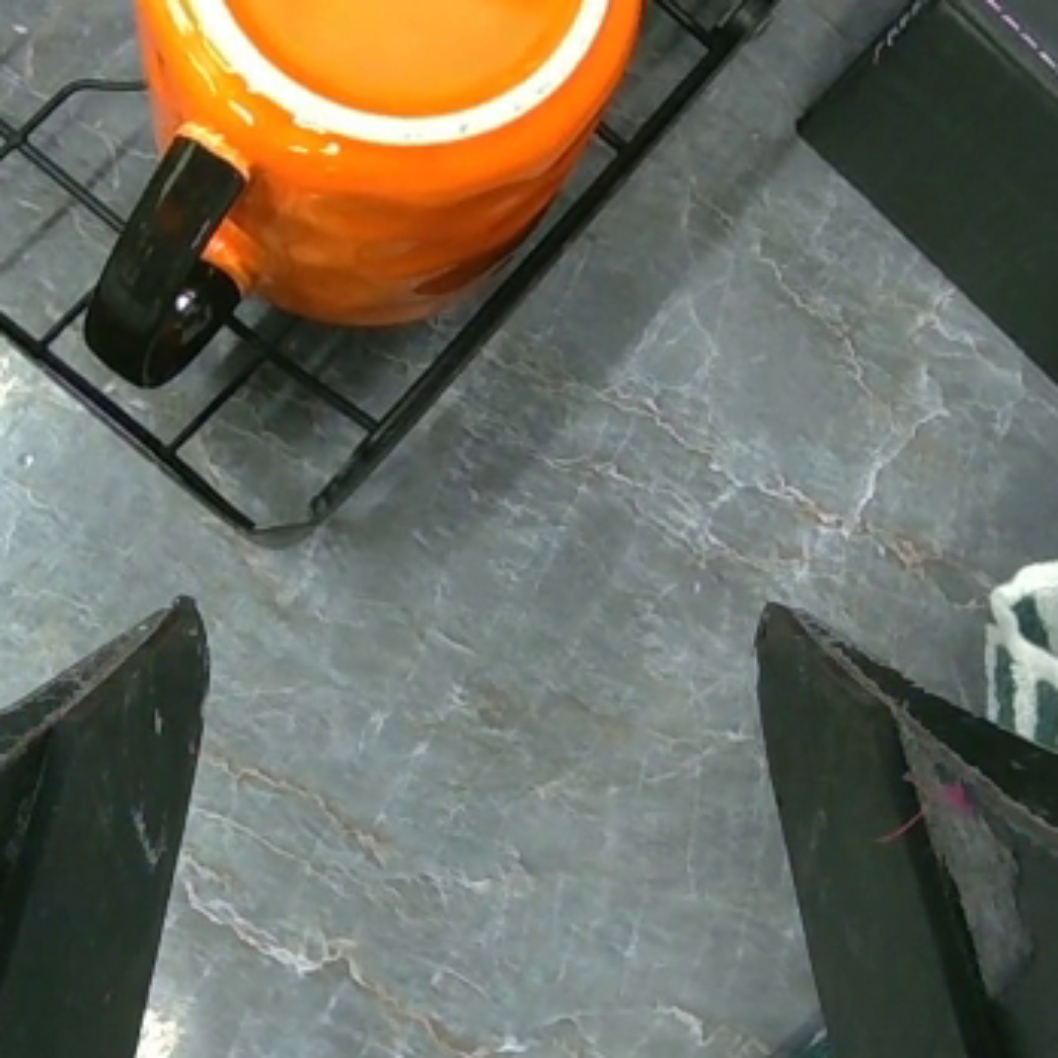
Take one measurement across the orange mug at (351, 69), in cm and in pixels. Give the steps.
Physical size ~ 7.5 cm
Endpoints: (142, 45), (610, 99)
Size in the image = sqrt((610 - 142)**2 + (99 - 45)**2) = 471 px
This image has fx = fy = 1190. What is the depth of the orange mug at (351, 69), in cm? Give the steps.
Depth = focal length * physical size / size in the image = 1190 * 7.5 / 471 = 18.9 cm
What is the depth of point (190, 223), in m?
0.190
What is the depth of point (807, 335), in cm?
30.9
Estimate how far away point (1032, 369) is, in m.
0.318
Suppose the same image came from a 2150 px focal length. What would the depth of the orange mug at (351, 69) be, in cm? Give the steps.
Depth = focal length * physical size / size in the image = 2150 * 7.5 / 471 = 34.2 cm
